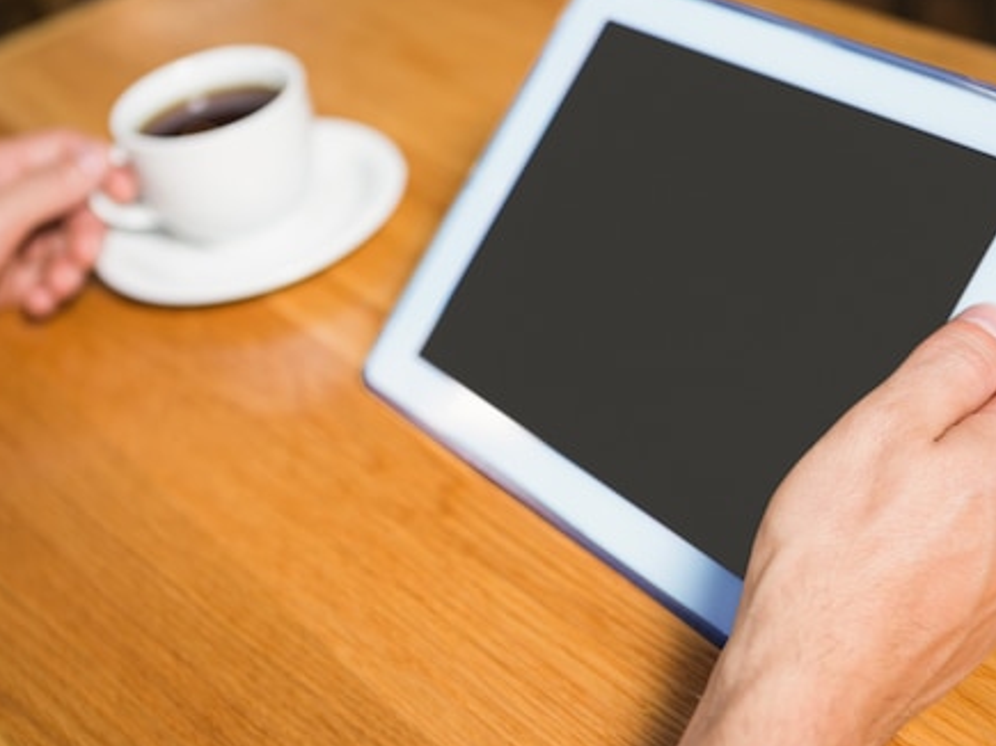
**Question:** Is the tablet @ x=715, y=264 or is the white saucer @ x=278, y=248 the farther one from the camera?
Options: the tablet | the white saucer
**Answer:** the white saucer

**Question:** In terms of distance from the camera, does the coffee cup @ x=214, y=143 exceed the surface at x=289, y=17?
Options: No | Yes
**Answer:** No

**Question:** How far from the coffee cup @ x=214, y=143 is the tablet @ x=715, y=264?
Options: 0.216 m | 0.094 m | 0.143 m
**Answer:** 0.216 m

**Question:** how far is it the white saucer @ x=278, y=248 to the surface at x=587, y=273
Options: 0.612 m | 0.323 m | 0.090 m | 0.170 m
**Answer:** 0.170 m

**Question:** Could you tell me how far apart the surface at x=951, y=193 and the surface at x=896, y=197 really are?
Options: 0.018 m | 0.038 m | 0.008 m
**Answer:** 0.018 m

